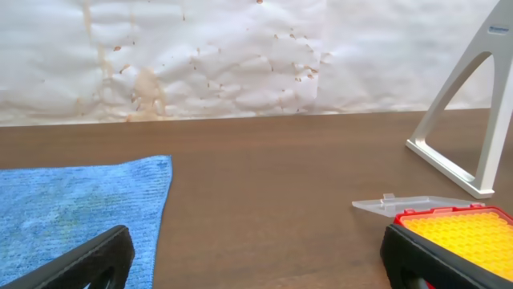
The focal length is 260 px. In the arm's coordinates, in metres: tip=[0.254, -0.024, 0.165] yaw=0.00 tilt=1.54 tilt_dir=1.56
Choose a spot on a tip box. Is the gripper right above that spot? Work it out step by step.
Tip box: pixel (457, 234)
Going straight down, the gripper lands: below the picture
Offset right in the picture ≈ 0.195 m
Offset up in the picture ≈ 0.121 m
Picture right, in the arm's axes = (cos(yaw), sin(yaw)) = (cos(0.00), sin(0.00)) = (1.000, 0.000)
Picture up, in the arm's axes = (-sin(yaw), cos(yaw)) = (0.000, 1.000)
Move = offset right × picture right + offset up × picture up = 0.195 × (1.000, 0.000) + 0.121 × (0.000, 1.000) = (0.195, 0.121) m
Goal = tip + move = (0.254, -0.024) + (0.195, 0.121) = (0.449, 0.097) m
Distance to move = √(0.195² + 0.121²) = 0.229 m
Lined up (within 0.02 m)? 0.229 ≥ 0.02, so no
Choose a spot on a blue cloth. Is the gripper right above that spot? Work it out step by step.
Blue cloth: pixel (76, 201)
Going straight down, the gripper lands: below the picture
Offset right in the picture ≈ -0.245 m
Offset up in the picture ≈ 0.190 m
Picture right, in the arm's axes = (cos(yaw), sin(yaw)) = (cos(0.00), sin(0.00)) = (1.000, 0.000)
Picture up, in the arm's axes = (-sin(yaw), cos(yaw)) = (0.000, 1.000)
Move = offset right × picture right + offset up × picture up = -0.245 × (1.000, 0.000) + 0.190 × (0.000, 1.000) = (-0.245, 0.190) m
Goal = tip + move = (0.254, -0.024) + (-0.245, 0.190) = (0.009, 0.166) m
Distance to move = √((-0.245)² + 0.190²) = 0.310 m
Lined up (within 0.02 m)? 0.310 ≥ 0.02, so no
